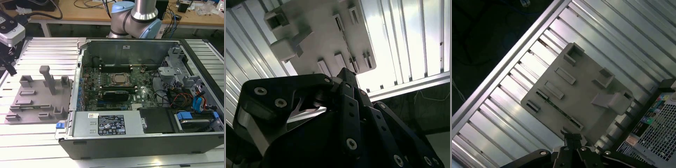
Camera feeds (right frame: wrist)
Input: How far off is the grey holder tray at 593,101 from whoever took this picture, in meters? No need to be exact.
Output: 0.35 m
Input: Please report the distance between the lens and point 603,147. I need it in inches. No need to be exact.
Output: 14 in
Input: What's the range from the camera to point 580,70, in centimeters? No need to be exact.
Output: 36 cm
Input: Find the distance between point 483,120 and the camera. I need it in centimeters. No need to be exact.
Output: 35 cm
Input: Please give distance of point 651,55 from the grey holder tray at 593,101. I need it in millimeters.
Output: 205 mm
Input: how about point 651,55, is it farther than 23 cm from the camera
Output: Yes
